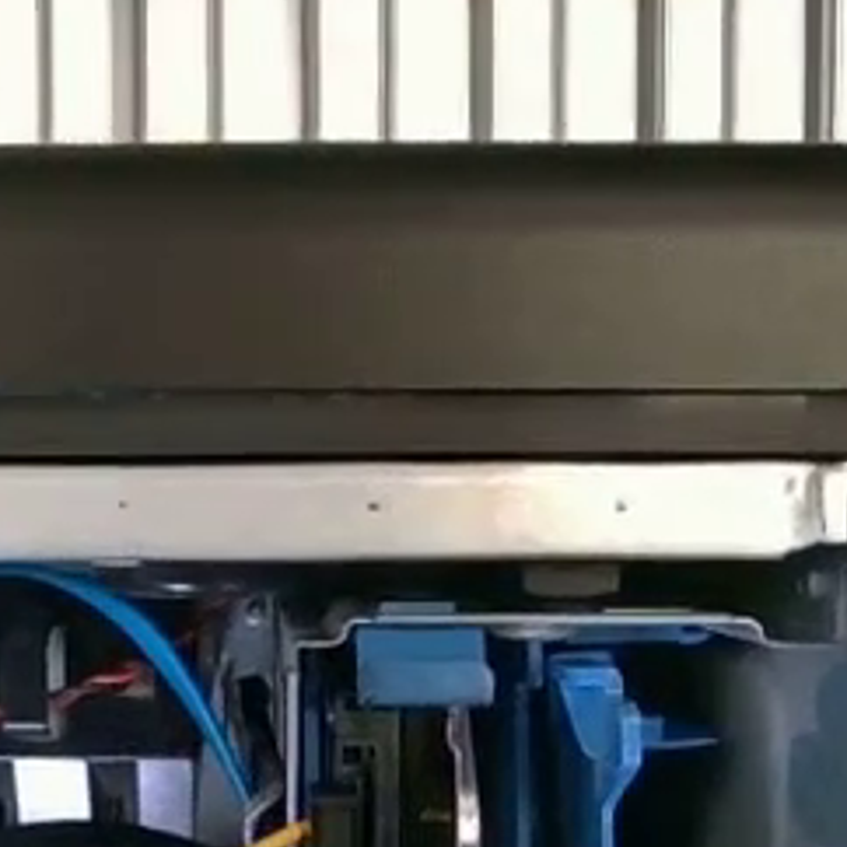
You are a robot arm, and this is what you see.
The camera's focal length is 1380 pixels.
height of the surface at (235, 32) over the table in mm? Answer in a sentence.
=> Measured up from the table, the surface at (235, 32) is at 0 mm.
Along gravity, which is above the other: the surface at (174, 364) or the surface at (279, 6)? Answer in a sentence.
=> Of the surface at (174, 364) and the surface at (279, 6), the surface at (174, 364) is higher.
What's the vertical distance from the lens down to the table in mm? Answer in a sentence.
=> The lens's height over the table is 332 mm.
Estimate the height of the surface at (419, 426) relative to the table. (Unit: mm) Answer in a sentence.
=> The surface at (419, 426) is 175 mm above the table.
